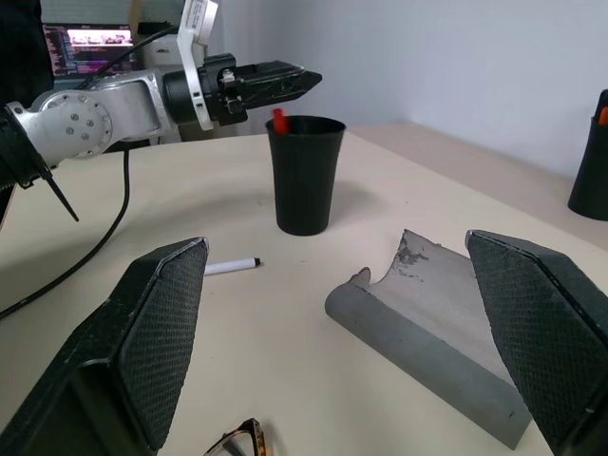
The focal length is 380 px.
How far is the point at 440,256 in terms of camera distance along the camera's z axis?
0.322m

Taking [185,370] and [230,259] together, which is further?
[230,259]

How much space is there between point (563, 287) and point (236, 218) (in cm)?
39.8

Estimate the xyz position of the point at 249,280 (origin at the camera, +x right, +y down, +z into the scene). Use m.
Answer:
(-0.045, 0.047, 0.343)

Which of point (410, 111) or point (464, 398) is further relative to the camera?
point (410, 111)

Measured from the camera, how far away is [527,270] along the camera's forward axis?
0.075 metres

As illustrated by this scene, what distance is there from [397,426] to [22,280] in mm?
337

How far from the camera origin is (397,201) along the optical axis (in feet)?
1.624

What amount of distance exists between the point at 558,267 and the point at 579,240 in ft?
1.454

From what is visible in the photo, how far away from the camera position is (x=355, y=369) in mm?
261

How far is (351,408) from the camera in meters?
0.233

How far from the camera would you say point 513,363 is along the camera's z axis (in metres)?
0.080

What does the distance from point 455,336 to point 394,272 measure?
0.083 meters

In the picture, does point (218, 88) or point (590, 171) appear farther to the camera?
point (590, 171)

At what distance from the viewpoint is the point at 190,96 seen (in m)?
0.333

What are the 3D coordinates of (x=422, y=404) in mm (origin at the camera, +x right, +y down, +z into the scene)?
(78, 111, 237)

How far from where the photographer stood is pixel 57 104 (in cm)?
30.1

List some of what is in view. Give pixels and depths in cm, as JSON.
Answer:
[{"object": "red marker", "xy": [278, 119], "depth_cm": 39.9}]
